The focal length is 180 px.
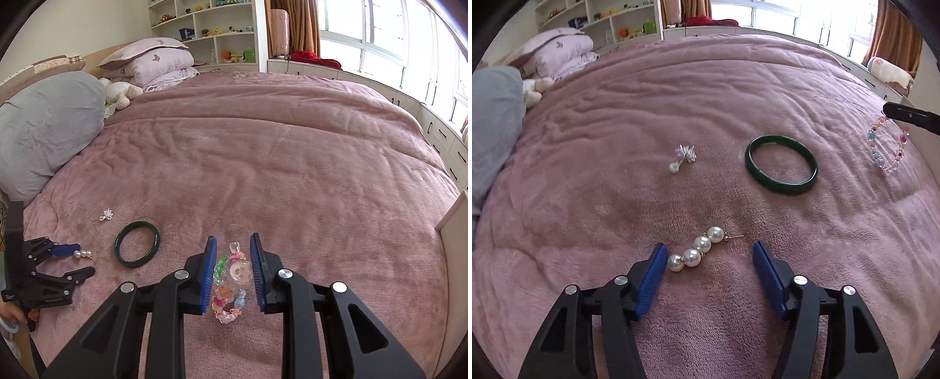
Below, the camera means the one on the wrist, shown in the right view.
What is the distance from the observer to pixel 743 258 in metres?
0.11

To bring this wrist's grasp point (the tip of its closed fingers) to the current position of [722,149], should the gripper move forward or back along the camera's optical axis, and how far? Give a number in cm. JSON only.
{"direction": "forward", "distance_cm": 3.9}

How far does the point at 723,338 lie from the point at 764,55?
647 mm

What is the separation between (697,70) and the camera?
0.33 metres

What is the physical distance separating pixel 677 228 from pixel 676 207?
0.057 feet

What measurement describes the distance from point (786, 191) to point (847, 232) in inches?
2.68

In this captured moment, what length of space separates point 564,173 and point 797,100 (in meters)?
0.37

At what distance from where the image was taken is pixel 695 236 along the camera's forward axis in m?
0.12

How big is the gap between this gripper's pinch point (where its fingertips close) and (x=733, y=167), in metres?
0.07

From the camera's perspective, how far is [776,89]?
262 millimetres

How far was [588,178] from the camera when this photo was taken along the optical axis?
159 mm

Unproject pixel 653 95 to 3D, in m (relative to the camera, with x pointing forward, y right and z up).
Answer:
(0.278, -0.101, 0.193)

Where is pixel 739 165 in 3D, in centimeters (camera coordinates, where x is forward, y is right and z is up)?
(15.7, 2.8, 3.2)

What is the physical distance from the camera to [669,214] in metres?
0.13

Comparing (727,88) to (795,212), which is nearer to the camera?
(795,212)

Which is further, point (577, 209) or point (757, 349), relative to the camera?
point (577, 209)

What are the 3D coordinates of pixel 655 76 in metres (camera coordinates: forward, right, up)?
(0.329, -0.123, 0.291)

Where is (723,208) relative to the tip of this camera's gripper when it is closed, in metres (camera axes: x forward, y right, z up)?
(0.004, 0.011, 0.029)

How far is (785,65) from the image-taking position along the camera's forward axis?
38.7 cm

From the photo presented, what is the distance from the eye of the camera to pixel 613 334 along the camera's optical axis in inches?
1.68

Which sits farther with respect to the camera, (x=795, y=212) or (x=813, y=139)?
(x=813, y=139)

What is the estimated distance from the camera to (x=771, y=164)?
6.26 inches

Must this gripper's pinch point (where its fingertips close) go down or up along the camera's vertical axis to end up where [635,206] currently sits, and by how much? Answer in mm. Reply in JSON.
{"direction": "up", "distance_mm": 30}

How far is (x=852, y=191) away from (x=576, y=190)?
11.11 inches

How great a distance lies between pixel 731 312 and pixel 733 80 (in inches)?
13.98

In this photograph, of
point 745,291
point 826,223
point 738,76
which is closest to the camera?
point 745,291

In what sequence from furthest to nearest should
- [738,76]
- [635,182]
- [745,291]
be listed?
[738,76] > [635,182] > [745,291]
